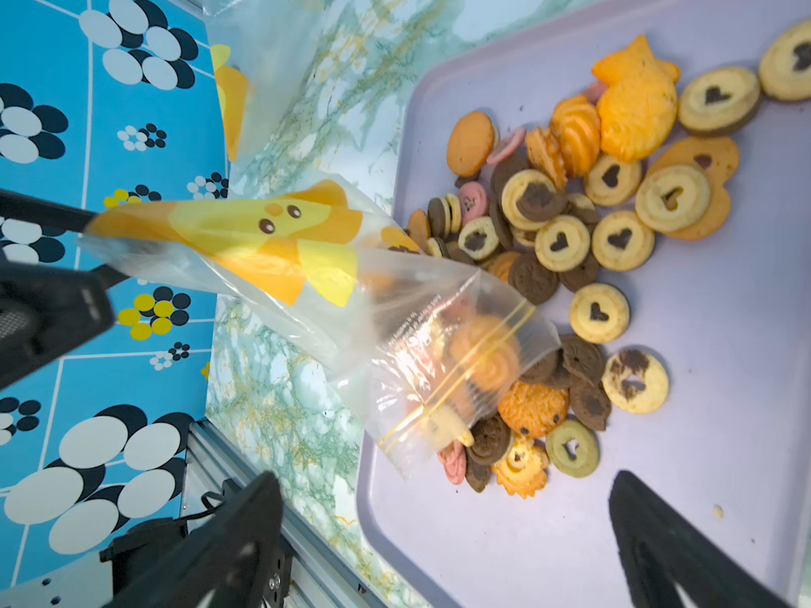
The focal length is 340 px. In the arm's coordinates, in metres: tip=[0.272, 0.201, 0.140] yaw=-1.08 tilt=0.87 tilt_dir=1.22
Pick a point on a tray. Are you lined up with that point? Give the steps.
Tray: pixel (739, 298)
Spot straight below the gripper: (573, 421)
Offset right in the picture ≈ 0.076 m
Offset up in the picture ≈ 0.059 m
Picture right, in the arm's axes = (cos(yaw), sin(yaw)) = (cos(-1.08), sin(-1.08)) = (0.471, -0.882)
Picture up, in the arm's axes = (-sin(yaw), cos(yaw)) = (0.882, 0.471)
Move = offset right · picture right + offset up · picture up = 0.076 · (0.471, -0.882) + 0.059 · (0.882, 0.471) = (0.088, -0.039) m
New position = tip + move = (0.272, 0.201) + (0.088, -0.039) = (0.360, 0.162) m
Distance to move = √(0.088² + (-0.039)²) = 0.096 m
Lined up (within 0.02 m)? 0.096 ≥ 0.02, so no
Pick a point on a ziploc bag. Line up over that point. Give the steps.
Ziploc bag: pixel (422, 336)
Spot straight below the gripper: (573, 421)
Offset right in the picture ≈ -0.046 m
Offset up in the picture ≈ 0.043 m
Picture right, in the arm's axes = (cos(yaw), sin(yaw)) = (cos(-1.08), sin(-1.08)) = (0.471, -0.882)
Picture up, in the arm's axes = (-sin(yaw), cos(yaw)) = (0.882, 0.471)
Move = offset right · picture right + offset up · picture up = -0.046 · (0.471, -0.882) + 0.043 · (0.882, 0.471) = (0.016, 0.061) m
New position = tip + move = (0.272, 0.201) + (0.016, 0.061) = (0.288, 0.262) m
Distance to move = √(0.016² + 0.061²) = 0.063 m
Lined up to begin with (within 0.02 m)? 0.063 ≥ 0.02, so no
